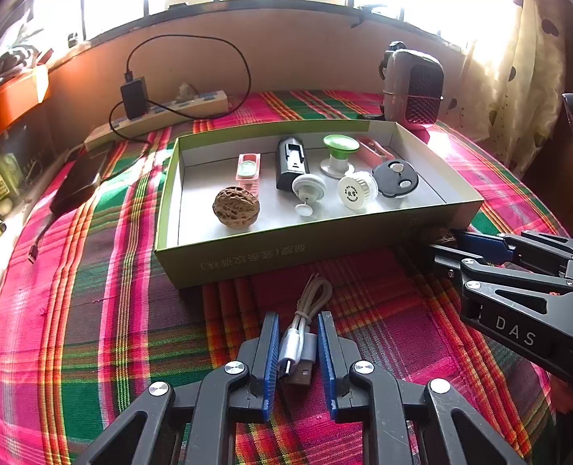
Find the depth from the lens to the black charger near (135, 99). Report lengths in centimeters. 30.9
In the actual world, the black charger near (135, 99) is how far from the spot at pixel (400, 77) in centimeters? 40.1
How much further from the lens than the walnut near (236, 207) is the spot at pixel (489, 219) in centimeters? 4.2
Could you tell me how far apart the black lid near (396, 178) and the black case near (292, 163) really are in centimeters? 9.0
